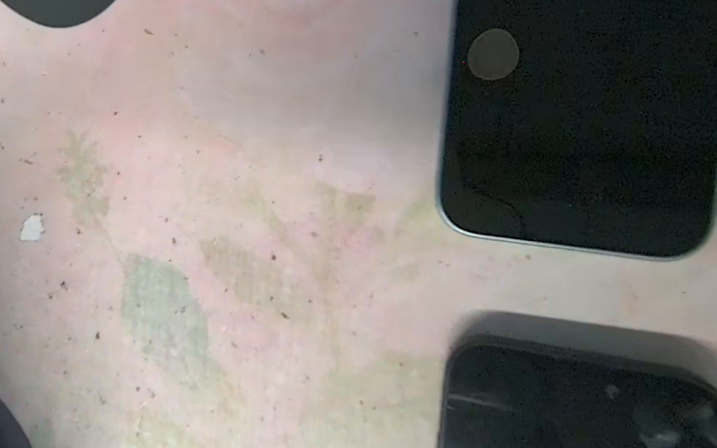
Please estimate how far the spot at pixel [338, 442] lies from the spot at pixel [654, 263]. Give it in cm. 10.8 centimetres
I'm wondering how far the spot at pixel [349, 183] is from the spot at pixel [488, 19]. Give it in cm. 6.3 centimetres
I want to know how far the spot at pixel [391, 407] is from the camera. Give it in cm. 21.1 centimetres
I'd like to know the distance between the spot at pixel [315, 403] and the spot at pixel [487, 444]. Give it in cm. 5.3 centimetres
Please tell me the depth of the spot at pixel [654, 263] as seen from the camera. Give it in cm. 20.1 centimetres
How much distance separates the camera from the spot at pixel [487, 444] (cm)? 19.9 centimetres
